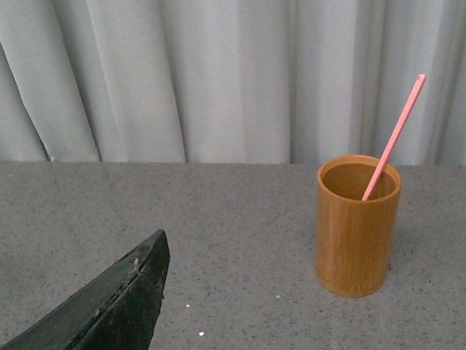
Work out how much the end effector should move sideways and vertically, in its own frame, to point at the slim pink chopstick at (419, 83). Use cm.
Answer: right: 11.7 and down: 7.0
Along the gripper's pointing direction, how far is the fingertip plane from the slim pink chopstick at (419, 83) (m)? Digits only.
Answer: 0.300
